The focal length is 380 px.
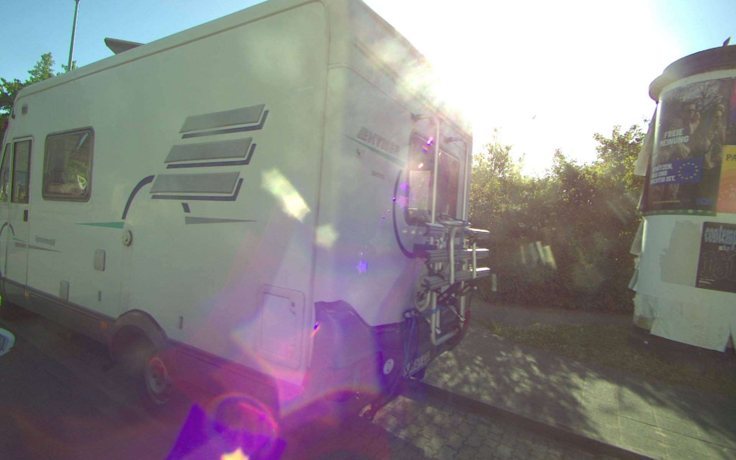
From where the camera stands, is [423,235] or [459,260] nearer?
[459,260]

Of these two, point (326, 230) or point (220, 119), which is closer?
point (326, 230)

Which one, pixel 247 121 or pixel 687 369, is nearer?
pixel 247 121

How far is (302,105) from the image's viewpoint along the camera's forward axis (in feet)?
6.49

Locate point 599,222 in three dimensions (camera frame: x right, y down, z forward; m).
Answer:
(5.86, -0.44, 9.65)

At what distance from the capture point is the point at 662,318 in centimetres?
526

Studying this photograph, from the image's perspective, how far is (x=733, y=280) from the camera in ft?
15.8

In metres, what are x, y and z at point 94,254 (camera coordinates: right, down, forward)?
(-2.26, 0.11, 3.10)

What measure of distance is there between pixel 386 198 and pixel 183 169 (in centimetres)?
136

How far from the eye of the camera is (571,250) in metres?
9.57

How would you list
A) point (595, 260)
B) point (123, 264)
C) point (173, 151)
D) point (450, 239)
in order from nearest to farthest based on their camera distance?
point (450, 239) → point (173, 151) → point (123, 264) → point (595, 260)

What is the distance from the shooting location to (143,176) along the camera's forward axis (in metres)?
2.73

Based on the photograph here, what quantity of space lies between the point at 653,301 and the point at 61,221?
721cm

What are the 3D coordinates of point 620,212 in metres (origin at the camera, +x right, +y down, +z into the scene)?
(6.36, -0.68, 9.60)

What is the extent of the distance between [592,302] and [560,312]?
1.06 m

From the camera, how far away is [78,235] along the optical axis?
3.25 metres

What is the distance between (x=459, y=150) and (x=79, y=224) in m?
3.31

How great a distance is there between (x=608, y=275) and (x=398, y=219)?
8330 mm

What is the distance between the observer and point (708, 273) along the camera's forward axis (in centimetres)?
490

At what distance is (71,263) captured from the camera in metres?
3.32

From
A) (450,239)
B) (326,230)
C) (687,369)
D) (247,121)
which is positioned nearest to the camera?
(326,230)

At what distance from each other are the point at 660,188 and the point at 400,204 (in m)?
5.12

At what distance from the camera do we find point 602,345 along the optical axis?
5.63 metres
